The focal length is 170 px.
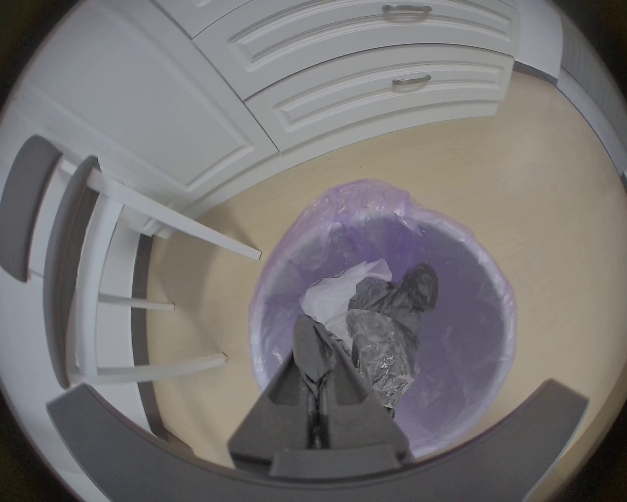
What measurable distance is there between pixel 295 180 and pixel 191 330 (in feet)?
2.087

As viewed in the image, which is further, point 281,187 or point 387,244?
point 281,187

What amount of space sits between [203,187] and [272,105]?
1.174ft

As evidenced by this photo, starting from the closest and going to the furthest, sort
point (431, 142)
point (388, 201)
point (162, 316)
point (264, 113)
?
point (388, 201)
point (264, 113)
point (431, 142)
point (162, 316)

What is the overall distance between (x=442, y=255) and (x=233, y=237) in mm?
554

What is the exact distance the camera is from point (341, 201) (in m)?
0.157

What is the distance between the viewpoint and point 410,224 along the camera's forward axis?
0.432 ft

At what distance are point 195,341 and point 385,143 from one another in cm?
89.3

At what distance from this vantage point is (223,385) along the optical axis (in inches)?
15.68

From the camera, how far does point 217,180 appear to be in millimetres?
492

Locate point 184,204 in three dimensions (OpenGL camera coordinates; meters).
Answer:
(-0.498, 0.182, -0.546)

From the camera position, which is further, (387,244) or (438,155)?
(438,155)

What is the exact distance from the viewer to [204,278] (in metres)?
0.535

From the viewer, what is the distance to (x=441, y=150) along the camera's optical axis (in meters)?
0.361

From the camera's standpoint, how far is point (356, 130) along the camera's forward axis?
0.419m

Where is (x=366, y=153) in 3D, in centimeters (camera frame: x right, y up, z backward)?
(15.8, 28.6, -44.1)

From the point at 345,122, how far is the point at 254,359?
53.2 centimetres

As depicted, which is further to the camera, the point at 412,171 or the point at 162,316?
the point at 162,316

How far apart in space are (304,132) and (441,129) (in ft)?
1.390

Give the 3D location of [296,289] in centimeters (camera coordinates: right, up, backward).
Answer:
(-1.6, -3.8, -16.9)

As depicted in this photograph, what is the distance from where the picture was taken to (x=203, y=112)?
28.0cm

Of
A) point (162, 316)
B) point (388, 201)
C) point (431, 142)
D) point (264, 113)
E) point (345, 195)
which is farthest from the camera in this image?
point (162, 316)

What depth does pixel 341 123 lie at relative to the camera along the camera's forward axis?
1.272 ft
